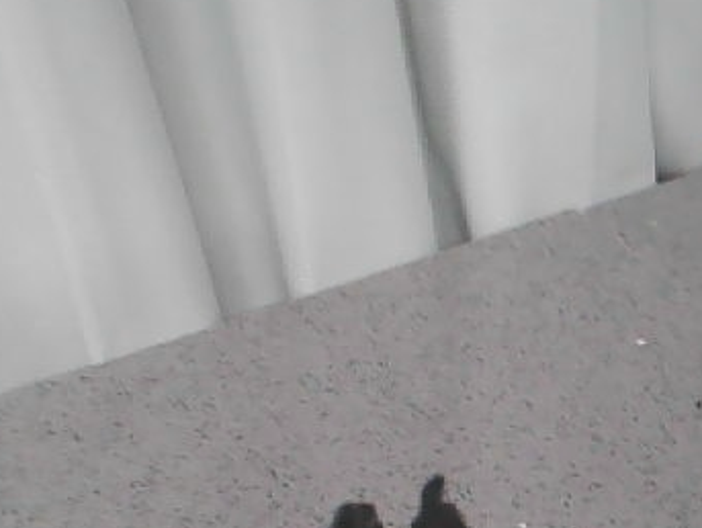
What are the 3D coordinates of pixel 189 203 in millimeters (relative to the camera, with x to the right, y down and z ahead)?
(-81, -30, 514)

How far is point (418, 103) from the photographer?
565mm

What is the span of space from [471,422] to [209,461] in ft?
0.39

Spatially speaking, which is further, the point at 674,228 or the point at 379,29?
the point at 674,228

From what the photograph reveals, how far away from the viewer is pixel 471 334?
51.3 centimetres

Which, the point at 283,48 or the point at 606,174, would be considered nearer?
the point at 283,48

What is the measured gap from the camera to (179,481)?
1.461 feet

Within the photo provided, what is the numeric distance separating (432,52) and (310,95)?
8.3 cm

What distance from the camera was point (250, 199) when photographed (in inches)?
21.26

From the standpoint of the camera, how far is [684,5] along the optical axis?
607 millimetres

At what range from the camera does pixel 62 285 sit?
509 mm

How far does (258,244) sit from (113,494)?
16.6 cm

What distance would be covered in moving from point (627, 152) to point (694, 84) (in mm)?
84

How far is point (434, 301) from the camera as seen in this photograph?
54.0 cm

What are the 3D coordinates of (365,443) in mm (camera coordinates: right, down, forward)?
(7, 81, 455)

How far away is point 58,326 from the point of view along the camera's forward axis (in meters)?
0.52

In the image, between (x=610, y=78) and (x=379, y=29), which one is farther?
(x=610, y=78)

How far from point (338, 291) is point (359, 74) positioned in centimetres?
11.9

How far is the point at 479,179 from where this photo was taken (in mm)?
578

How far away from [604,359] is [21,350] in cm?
29.5

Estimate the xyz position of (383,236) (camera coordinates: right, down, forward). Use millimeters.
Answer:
(18, -16, 566)

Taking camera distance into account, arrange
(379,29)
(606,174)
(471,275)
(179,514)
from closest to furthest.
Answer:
(179,514), (379,29), (471,275), (606,174)

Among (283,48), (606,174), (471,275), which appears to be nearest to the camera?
(283,48)
